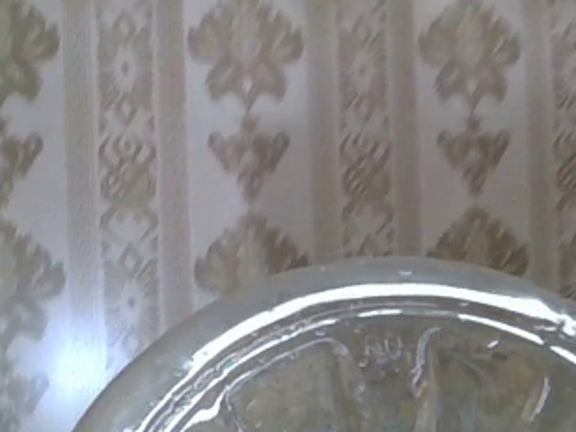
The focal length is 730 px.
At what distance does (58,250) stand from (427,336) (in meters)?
0.38

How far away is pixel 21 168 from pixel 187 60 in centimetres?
11.3

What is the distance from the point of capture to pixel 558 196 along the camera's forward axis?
45.9 cm

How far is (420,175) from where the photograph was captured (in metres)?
0.45

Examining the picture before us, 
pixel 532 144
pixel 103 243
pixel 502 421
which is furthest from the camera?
pixel 532 144

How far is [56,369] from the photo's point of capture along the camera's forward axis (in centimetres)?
42.0

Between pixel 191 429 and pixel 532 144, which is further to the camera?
pixel 532 144

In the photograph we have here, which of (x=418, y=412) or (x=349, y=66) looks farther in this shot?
(x=349, y=66)

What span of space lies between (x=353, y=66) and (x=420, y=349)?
0.39 m

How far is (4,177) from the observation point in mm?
419

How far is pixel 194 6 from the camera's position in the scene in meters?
0.43

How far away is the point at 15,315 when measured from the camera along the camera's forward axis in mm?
418

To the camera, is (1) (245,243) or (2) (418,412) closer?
(2) (418,412)

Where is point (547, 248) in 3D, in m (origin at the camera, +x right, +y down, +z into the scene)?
(0.167, 0.021, 0.458)

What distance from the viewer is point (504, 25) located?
45.8 cm

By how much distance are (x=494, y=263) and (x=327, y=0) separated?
19.4 centimetres

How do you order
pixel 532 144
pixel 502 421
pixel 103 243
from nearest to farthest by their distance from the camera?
pixel 502 421, pixel 103 243, pixel 532 144

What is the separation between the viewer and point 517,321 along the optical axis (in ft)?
0.24

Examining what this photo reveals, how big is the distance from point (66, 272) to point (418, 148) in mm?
222

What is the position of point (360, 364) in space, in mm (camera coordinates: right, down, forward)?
(8, 15, 74)

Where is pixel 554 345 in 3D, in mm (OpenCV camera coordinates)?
(27, 13, 73)

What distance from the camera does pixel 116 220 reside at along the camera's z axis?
1.399 feet

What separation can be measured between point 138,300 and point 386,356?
0.37 metres
